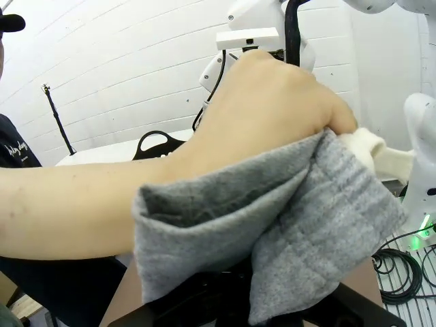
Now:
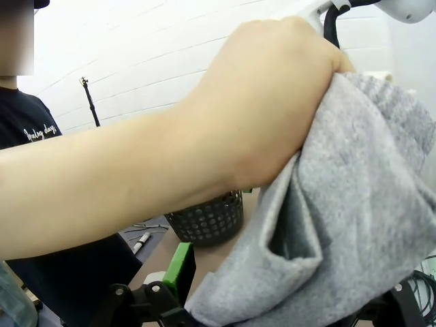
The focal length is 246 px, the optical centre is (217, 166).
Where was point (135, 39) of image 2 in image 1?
[94, 41]
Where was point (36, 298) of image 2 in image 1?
[24, 314]
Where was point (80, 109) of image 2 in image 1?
[43, 117]
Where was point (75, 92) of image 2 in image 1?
[36, 100]
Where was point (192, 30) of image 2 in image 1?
[152, 30]
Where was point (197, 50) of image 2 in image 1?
[157, 49]
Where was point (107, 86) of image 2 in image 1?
[69, 92]
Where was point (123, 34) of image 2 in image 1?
[83, 37]
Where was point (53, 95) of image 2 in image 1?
[16, 104]
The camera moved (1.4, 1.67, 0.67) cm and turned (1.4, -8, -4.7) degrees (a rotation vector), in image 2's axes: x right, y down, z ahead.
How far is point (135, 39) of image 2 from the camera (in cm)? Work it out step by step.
In image 1: (94, 41)
Lens distortion: too large to triangulate
Depth ≈ 171.7 cm
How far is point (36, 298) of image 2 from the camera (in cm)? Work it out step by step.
In image 1: (24, 314)
Lens distortion: too large to triangulate
Depth ≈ 142.6 cm
